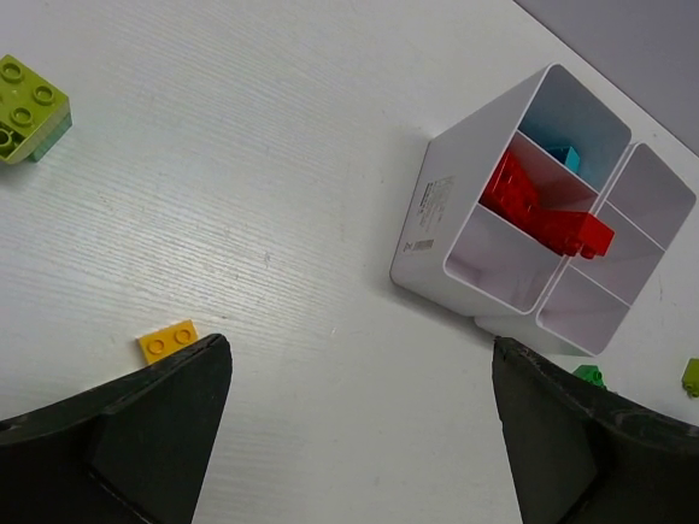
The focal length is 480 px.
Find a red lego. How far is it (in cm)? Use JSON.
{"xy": [567, 231], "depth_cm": 32.8}
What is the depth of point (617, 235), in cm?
39.4
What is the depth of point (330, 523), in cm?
34.6
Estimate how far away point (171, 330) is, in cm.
28.5
